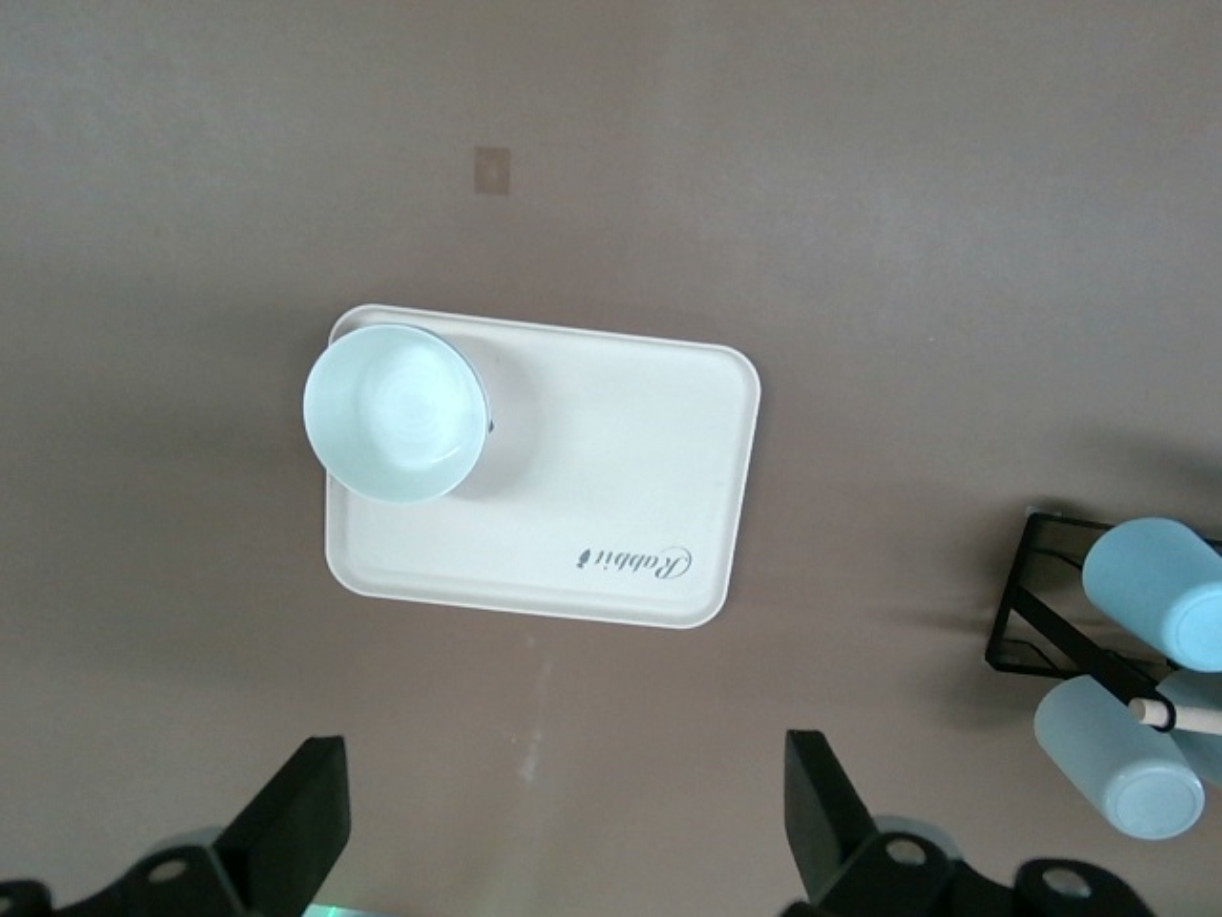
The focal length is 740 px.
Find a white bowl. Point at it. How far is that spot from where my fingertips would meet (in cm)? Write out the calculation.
Where the fingertips would meet: at (570, 746), depth ≈ 16.4 cm
White bowl: at (396, 402), depth ≈ 51.9 cm
Ahead = object depth − fingertip depth = 51.9 − 16.4 = 35.5 cm
Right of the fingertips ≈ -14.5 cm
Down from the fingertips ≈ -10.8 cm
Total distance = √(ahead² + right² + down²) = √(35.5² + (-14.5)² + (-10.8)²) = 39.8 cm
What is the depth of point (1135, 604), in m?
0.452
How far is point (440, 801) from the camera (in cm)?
62.8
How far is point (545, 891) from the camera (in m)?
0.653
